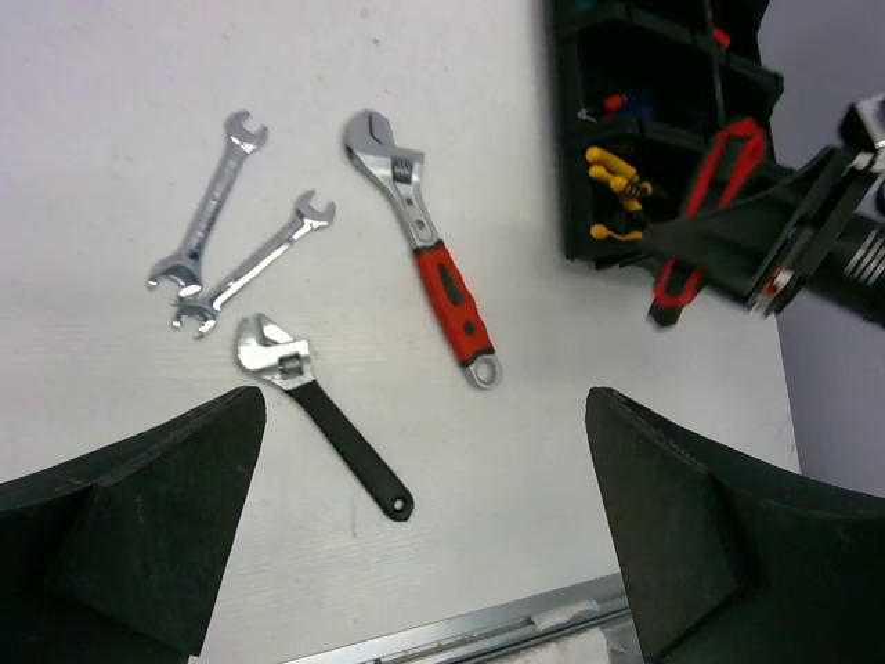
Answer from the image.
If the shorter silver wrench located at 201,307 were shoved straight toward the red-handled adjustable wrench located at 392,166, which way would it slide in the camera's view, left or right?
right
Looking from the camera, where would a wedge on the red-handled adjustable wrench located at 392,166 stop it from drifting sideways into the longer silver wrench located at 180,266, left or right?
left
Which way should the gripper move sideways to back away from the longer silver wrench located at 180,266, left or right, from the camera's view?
right
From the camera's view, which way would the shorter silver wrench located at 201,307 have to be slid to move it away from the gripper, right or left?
left
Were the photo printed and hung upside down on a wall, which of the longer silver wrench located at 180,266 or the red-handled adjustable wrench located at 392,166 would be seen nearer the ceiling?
the longer silver wrench
